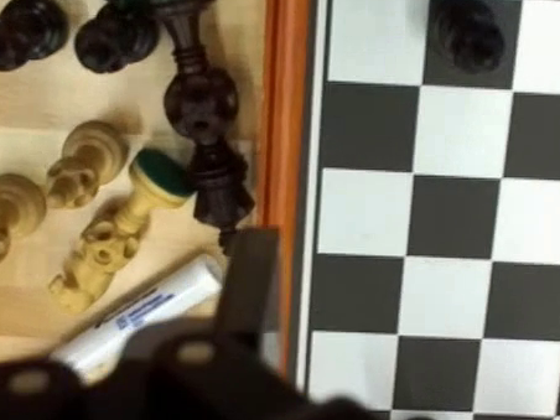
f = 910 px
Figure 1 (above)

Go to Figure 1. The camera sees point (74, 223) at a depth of 431 millimeters.
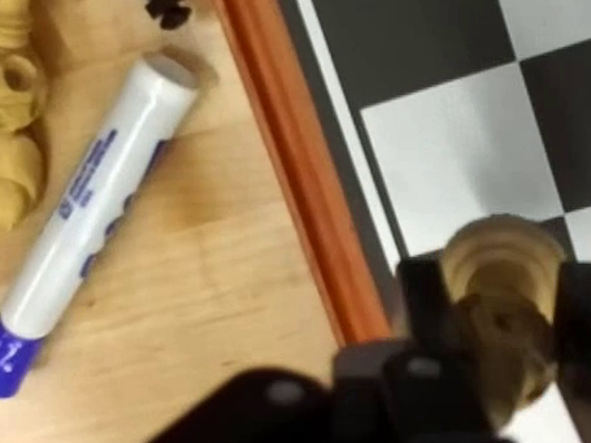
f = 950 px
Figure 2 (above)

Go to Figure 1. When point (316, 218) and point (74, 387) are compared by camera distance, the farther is point (316, 218).
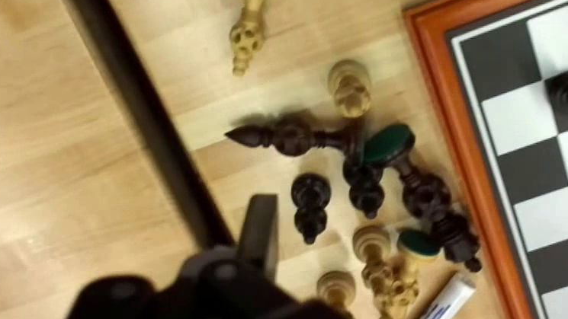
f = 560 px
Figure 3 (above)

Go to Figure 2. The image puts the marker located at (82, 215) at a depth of 271 millimeters.
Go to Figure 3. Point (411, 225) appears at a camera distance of 395 millimeters.
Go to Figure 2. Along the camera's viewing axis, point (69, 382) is 309 millimeters out.
